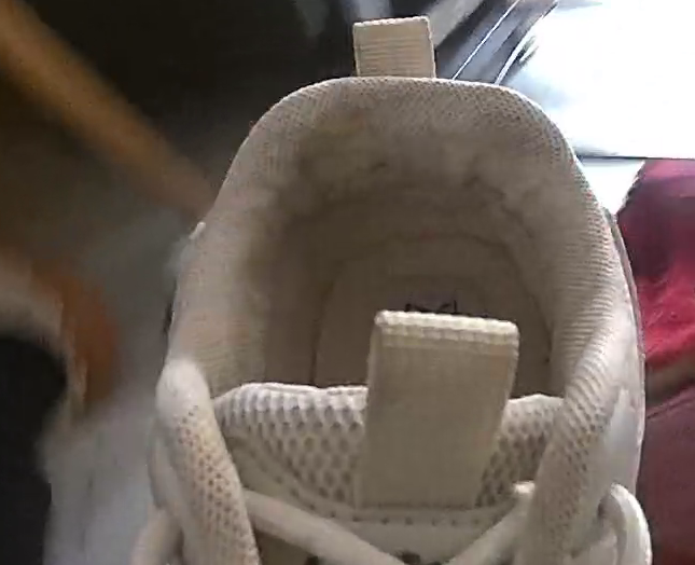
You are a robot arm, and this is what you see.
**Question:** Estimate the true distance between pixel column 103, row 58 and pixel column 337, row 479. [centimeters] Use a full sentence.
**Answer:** As the crow flies, pixel column 103, row 58 to pixel column 337, row 479 is 83 cm.

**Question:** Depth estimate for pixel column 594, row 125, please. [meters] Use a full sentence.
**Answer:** Pixel column 594, row 125 lies at roughly 0.61 m from the camera.

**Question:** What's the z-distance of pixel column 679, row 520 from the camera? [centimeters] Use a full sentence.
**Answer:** From where the picture was taken, pixel column 679, row 520 is about 29 cm away.

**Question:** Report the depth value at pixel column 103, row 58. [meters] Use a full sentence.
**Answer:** Pixel column 103, row 58 is at a depth of 0.83 m.

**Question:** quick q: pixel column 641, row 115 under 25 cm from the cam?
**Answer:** no

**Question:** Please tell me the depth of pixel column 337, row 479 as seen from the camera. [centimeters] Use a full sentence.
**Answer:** From the lens, pixel column 337, row 479 is about 10 cm away.

